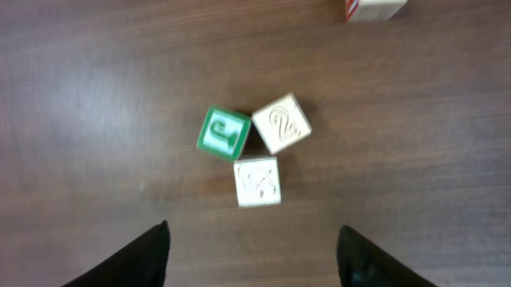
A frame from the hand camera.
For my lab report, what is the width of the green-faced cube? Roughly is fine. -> 30 mm.
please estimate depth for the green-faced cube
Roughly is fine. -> 175 mm.
